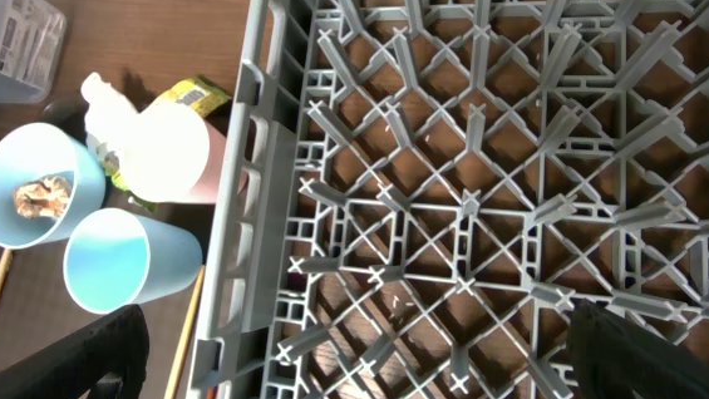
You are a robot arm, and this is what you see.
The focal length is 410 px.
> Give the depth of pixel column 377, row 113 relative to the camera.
13.5 inches
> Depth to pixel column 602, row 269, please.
11.4 inches
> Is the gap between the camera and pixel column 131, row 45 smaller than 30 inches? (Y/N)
Y
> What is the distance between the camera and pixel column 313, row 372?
13.3 inches
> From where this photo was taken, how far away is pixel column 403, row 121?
10.7 inches
